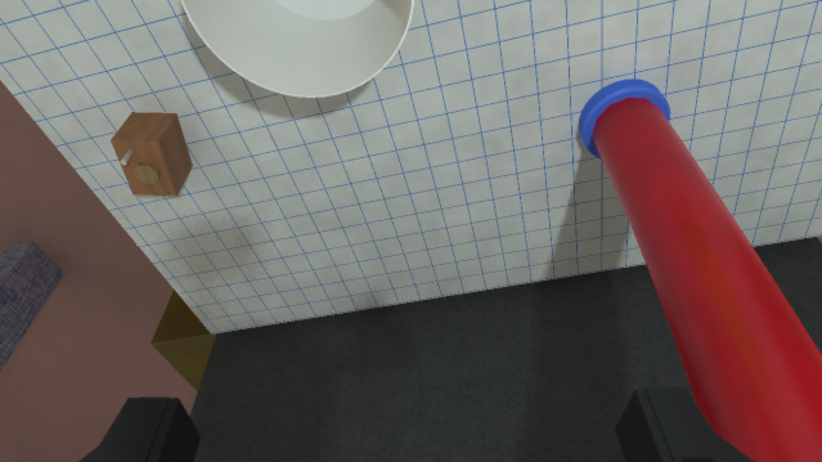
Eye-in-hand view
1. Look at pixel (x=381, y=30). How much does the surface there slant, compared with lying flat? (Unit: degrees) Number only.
83
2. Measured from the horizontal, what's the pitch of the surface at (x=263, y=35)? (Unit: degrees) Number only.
83
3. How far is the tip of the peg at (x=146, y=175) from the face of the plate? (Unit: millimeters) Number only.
7
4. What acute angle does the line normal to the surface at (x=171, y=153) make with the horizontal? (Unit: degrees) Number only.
0
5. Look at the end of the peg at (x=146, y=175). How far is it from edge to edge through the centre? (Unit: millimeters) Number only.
24
